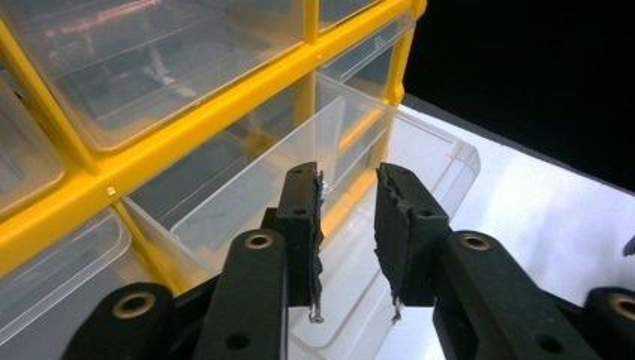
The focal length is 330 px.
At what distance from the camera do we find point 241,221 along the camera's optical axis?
15.6 centimetres

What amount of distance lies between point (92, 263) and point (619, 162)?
76.7 cm

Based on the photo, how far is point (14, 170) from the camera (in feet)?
0.299

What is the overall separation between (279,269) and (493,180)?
0.415 metres

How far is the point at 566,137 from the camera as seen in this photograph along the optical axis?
586 millimetres

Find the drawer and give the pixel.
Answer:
(330, 171)

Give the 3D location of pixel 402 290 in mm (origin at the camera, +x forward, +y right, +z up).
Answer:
(82, 21, -28)

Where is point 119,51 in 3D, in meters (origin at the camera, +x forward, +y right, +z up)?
(0.102, -0.063, 0.041)

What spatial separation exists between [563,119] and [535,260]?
0.371 metres

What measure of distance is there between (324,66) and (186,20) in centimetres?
8.6

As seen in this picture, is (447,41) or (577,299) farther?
(447,41)

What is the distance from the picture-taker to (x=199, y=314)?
0.068 meters

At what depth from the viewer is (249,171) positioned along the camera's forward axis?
0.143m

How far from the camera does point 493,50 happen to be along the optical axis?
569 millimetres

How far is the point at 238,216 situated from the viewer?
152 mm

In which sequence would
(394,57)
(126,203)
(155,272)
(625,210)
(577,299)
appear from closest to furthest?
(126,203)
(155,272)
(394,57)
(577,299)
(625,210)

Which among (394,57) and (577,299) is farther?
(577,299)

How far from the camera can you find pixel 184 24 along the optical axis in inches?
4.60
